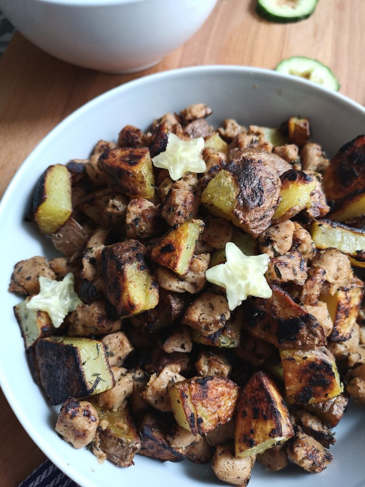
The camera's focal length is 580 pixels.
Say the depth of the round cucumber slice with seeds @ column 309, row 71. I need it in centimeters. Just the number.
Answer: 35.8
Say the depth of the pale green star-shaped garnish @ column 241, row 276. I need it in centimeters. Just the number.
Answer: 24.7
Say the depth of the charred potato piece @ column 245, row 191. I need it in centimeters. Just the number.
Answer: 25.5
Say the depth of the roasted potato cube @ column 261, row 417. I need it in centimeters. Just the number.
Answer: 24.8
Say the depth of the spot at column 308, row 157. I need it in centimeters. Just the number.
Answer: 30.1
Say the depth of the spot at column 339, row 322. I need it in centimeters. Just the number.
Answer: 26.7
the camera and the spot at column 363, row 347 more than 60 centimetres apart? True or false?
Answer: False.
